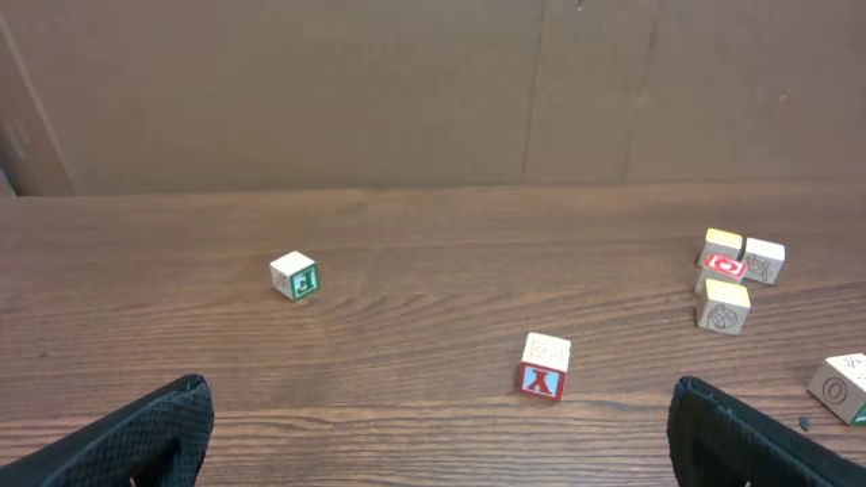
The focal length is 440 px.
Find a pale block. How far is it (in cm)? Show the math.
Location: (765, 252)
Edge pixels: (757, 281), (767, 243)
Apparent size = √((767 − 757)² + (281 − 243)²) = 39 px
Physical size ≈ 3.7 cm
Depth = focal length × physical size / apparent size = 440 × 3.7 / 39 = 41.7 cm
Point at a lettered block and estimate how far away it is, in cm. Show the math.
Location: (545, 351)
Edge pixels: (537, 395), (551, 337)
Apparent size = √((551 − 537)² + (395 − 337)²) = 60 px
Physical size ≈ 4.0 cm
Depth = focal length × physical size / apparent size = 440 × 4.0 / 60 = 29.3 cm
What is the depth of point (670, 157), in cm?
62.3
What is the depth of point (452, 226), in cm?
52.0
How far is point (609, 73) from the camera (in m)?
0.563
